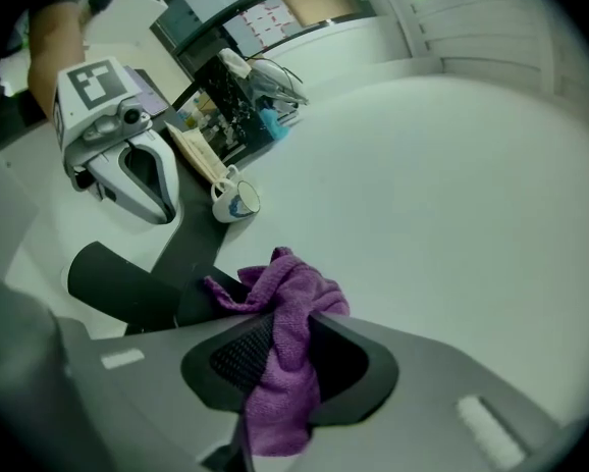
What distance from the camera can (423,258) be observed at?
132 millimetres

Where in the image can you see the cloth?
(283,361)

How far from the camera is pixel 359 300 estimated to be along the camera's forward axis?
14.2 centimetres

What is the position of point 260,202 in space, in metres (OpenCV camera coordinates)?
(-0.086, -0.085, 0.378)

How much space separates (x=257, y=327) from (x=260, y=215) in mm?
280

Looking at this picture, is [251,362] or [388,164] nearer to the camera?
[251,362]

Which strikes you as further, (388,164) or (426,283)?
(388,164)

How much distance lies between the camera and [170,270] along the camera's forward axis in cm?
20.7

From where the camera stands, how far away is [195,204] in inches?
11.61

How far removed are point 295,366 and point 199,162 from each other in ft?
1.30

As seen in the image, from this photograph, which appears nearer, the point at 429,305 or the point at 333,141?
the point at 429,305

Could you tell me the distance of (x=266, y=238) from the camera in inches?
10.84

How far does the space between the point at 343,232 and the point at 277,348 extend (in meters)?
0.16

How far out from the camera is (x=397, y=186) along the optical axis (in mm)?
206

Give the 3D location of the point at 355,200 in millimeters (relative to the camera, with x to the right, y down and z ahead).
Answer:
(96, -56, 230)

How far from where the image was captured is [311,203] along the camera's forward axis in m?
0.28

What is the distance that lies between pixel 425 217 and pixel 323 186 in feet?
0.62

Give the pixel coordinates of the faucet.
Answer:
(120, 283)

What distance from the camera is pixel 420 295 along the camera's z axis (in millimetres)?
115
